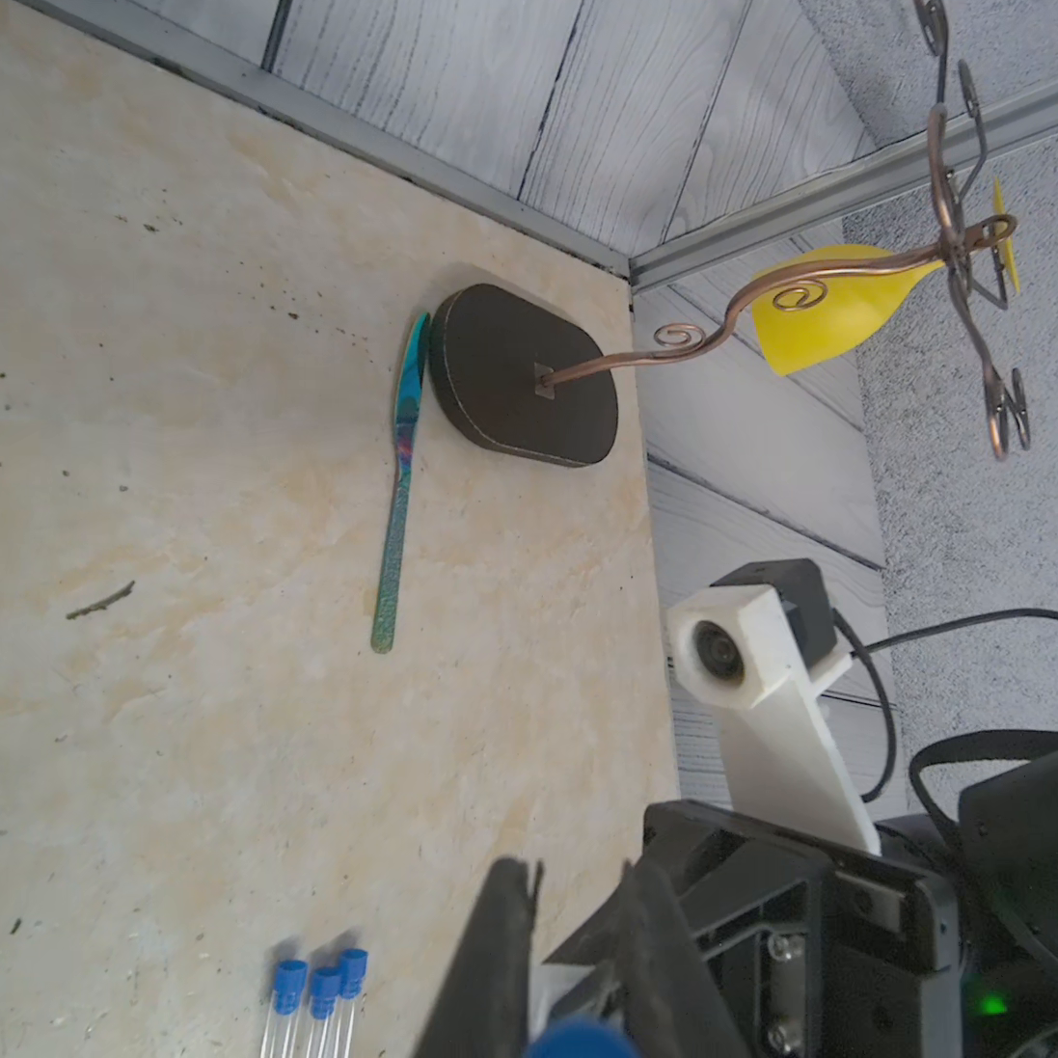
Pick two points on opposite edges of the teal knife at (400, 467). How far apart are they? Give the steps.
Real span ~ 21.6 cm
Edge pixels: (379, 652), (417, 319)
Span in pixels = sqrt((417 - 379)**2 + (652 - 319)**2) = 335 px
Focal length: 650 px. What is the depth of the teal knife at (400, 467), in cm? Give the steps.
Depth = focal length * real span / span in pixels = 650 * 21.6 / 335 = 41.9 cm
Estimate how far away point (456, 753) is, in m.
0.455
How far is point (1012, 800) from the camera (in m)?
0.195
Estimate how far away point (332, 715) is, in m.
0.380
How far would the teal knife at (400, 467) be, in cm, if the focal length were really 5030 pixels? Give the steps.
Depth = focal length * real span / span in pixels = 5030 * 21.6 / 335 = 324.3 cm
